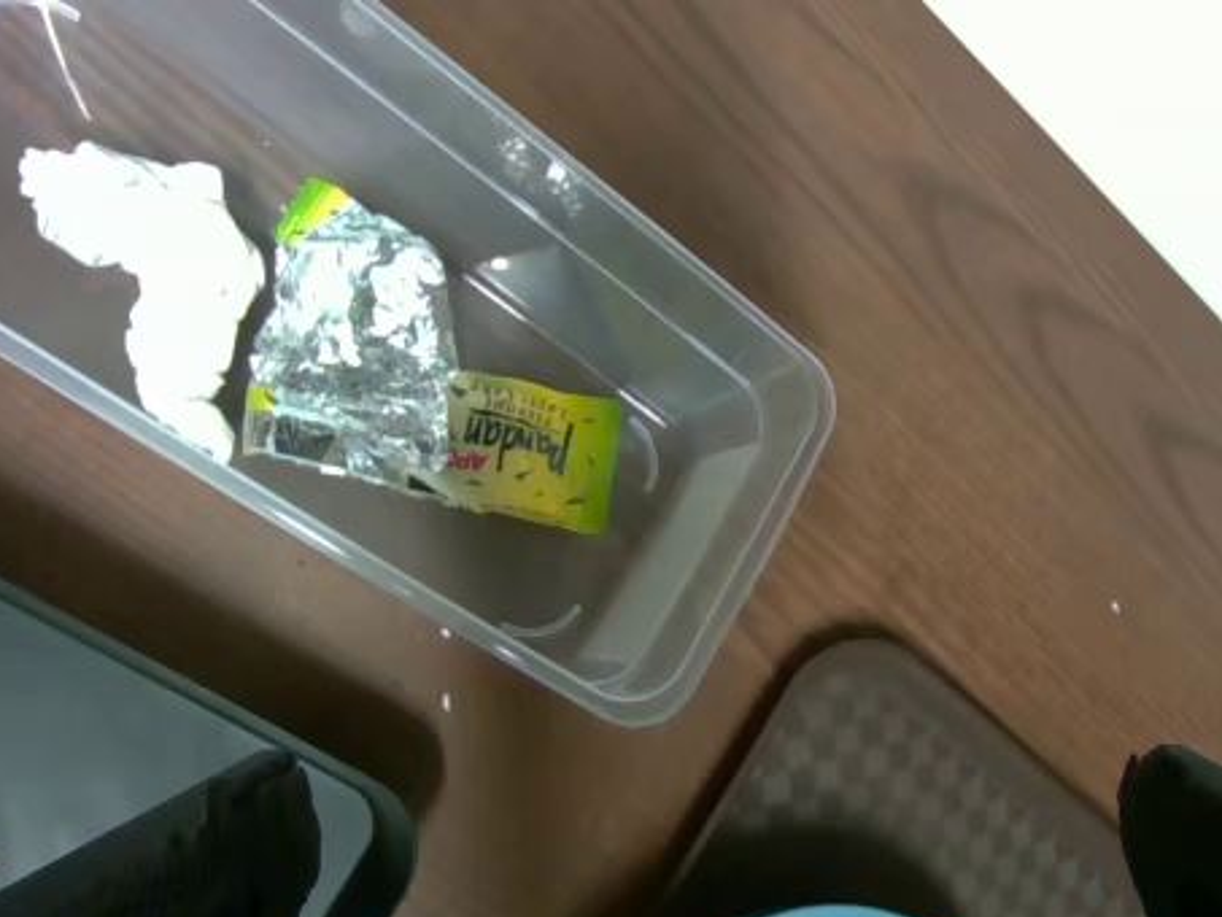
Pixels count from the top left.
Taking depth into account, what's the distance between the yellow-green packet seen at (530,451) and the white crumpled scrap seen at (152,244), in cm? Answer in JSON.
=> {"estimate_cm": 13.8}
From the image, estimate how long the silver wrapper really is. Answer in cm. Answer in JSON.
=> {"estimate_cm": 8.7}
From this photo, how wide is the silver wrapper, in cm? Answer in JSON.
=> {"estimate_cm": 6.2}
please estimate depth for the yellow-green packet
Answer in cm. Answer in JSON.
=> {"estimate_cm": 33.1}
